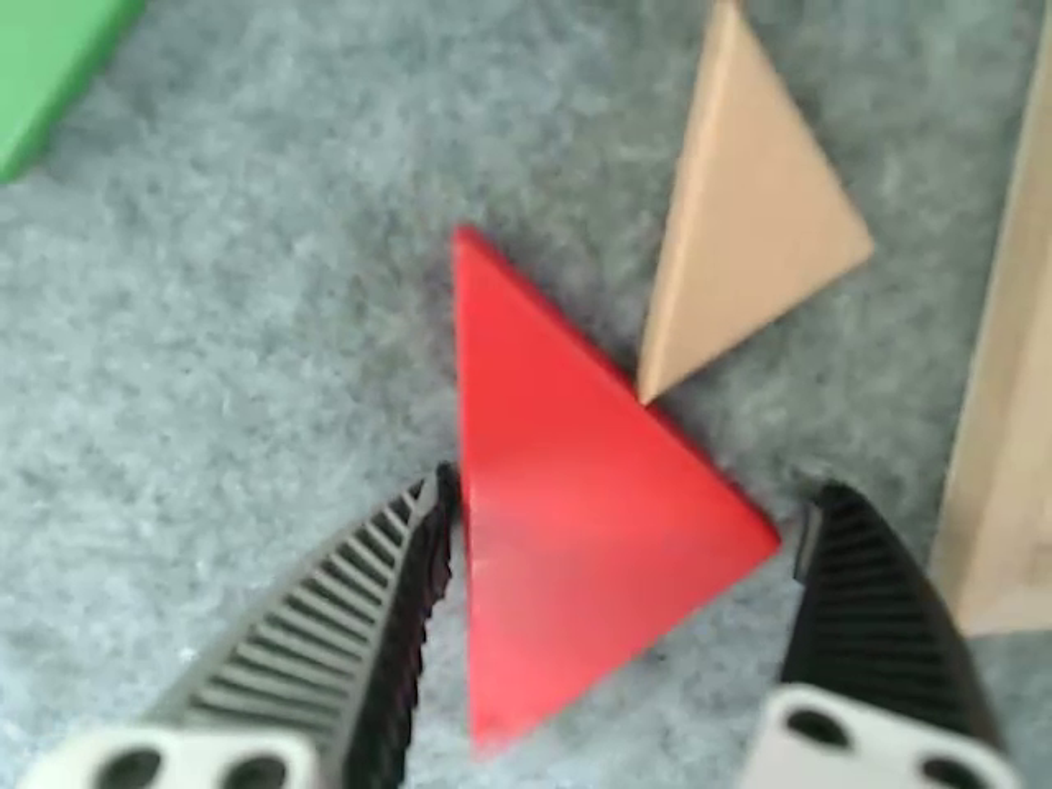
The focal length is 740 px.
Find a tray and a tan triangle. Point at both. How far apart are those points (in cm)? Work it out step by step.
Tray: at (1006, 378), depth ≈ 10.2 cm
Tan triangle: at (748, 214), depth ≈ 8.9 cm
Offset in the image plane ≈ 4.4 cm
Depth offset = 10.2 − 8.9 = 1.3 cm
Straight-line distance = √(offset in the image plane² + depth offset²) = √(4.4² + 1.3²) = 4.6 cm
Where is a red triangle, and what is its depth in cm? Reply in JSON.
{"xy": [576, 525], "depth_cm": 11.2}
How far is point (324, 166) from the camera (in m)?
0.092
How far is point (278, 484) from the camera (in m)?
0.117
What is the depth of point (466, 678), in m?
0.142
